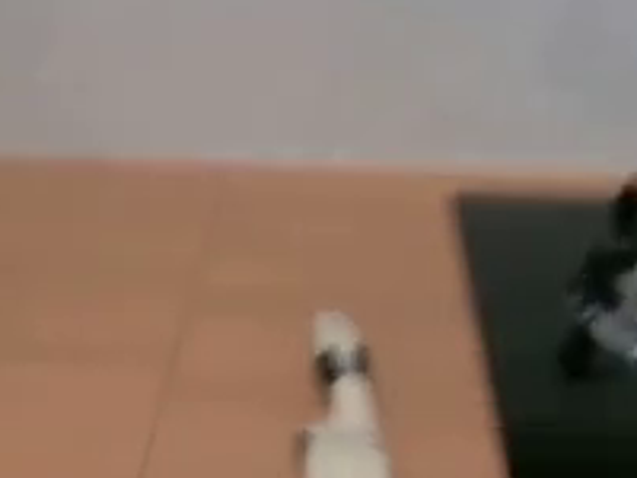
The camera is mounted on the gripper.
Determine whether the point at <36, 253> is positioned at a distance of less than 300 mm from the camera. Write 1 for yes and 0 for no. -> 0
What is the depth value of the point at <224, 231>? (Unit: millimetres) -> 781 mm
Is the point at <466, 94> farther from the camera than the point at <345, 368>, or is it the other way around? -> the point at <466, 94>
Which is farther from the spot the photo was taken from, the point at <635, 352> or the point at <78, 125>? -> the point at <78, 125>
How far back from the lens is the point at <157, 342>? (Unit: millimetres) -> 634 mm
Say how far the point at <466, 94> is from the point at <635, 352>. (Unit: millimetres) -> 362 mm
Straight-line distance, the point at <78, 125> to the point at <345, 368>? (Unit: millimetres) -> 469 mm
